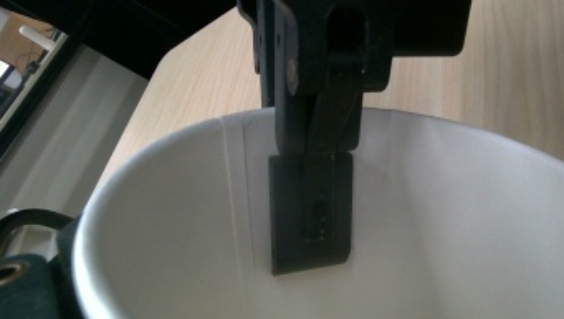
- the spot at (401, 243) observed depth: 9.7 cm
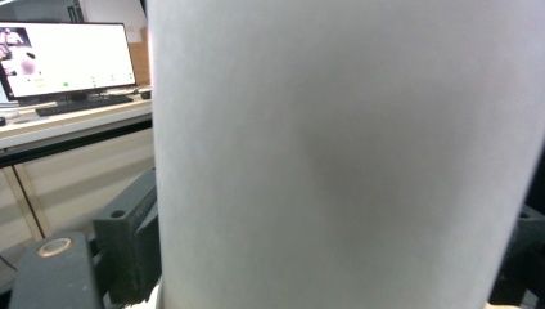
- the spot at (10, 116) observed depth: 126.2 cm
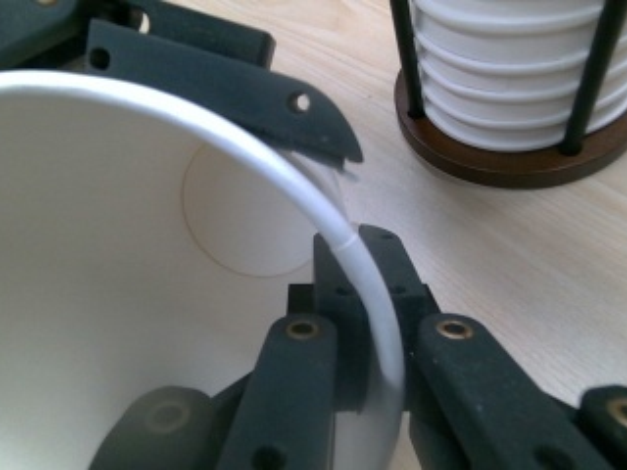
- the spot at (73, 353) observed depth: 11.3 cm
